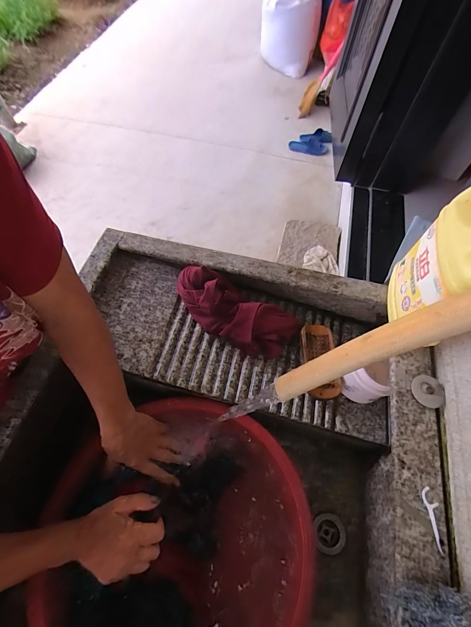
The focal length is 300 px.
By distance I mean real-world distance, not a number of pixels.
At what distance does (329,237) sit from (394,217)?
0.282 meters

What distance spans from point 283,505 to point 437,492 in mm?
210

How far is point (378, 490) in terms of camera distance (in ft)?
1.668

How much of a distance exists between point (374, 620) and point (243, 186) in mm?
1862

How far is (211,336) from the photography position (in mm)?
529

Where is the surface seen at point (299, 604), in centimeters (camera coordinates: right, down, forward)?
(8.2, 37.7, 38.8)

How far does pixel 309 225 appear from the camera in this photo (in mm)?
1469

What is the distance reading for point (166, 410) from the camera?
0.505 meters

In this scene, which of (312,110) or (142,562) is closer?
(142,562)

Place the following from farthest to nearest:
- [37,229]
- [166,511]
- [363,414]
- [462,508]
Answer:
1. [363,414]
2. [166,511]
3. [462,508]
4. [37,229]

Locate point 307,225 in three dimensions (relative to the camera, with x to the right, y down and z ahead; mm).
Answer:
(355, -436, 1483)

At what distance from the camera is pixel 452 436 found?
38.7cm

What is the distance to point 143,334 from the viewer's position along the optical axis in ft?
1.671

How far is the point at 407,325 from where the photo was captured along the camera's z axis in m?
0.203

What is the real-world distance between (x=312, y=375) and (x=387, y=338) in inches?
2.90

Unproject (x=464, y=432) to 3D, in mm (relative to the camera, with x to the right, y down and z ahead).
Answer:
(284, 148, 374)

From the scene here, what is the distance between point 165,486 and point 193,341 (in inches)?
9.07

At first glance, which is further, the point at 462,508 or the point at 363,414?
the point at 363,414

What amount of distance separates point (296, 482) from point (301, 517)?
44 mm

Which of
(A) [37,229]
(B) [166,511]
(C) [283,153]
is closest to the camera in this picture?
(A) [37,229]

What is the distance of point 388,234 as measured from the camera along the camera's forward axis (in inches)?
50.73

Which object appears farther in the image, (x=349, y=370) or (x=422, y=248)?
(x=422, y=248)

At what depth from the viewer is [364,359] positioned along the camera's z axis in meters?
0.227
